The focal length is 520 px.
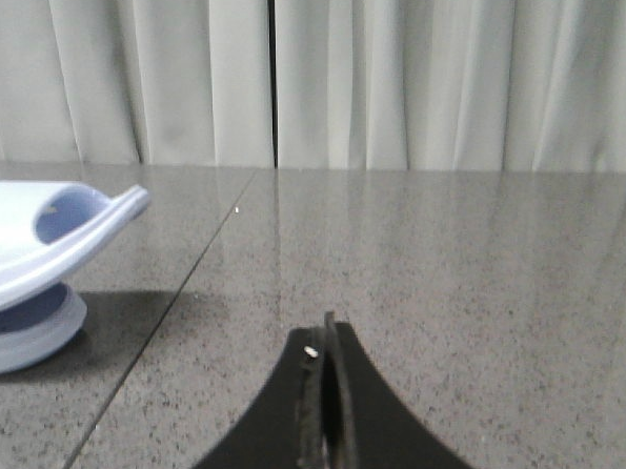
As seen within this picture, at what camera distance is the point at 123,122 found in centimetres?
75.0

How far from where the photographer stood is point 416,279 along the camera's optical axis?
16.01 inches

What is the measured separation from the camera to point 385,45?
2.194 ft

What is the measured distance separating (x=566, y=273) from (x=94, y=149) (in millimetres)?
651

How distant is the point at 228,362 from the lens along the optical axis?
0.988 ft

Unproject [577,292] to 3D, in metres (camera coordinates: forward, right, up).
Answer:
(0.387, 0.195, -0.043)

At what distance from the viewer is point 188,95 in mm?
743

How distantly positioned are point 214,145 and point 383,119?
253 millimetres

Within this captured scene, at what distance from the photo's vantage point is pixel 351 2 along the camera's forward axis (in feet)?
2.165

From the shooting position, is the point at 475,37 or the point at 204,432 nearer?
the point at 204,432

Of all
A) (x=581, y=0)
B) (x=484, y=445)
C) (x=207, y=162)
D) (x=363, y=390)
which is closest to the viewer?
(x=363, y=390)

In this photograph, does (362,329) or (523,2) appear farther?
(523,2)

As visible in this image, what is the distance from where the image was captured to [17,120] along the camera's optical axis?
756mm

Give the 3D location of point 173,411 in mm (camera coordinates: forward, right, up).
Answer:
(263, -70, -89)

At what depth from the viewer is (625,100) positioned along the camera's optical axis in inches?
27.21

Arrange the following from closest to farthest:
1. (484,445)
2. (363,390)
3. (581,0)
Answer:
(363,390)
(484,445)
(581,0)

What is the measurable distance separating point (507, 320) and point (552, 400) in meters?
0.081

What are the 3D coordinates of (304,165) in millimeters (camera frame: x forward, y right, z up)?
(752, -12, 100)

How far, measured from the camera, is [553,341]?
32.5 cm

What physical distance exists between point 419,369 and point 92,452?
171 millimetres

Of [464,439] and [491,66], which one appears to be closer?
[464,439]

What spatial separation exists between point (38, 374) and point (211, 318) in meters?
0.105

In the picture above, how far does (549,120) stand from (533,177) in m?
0.078
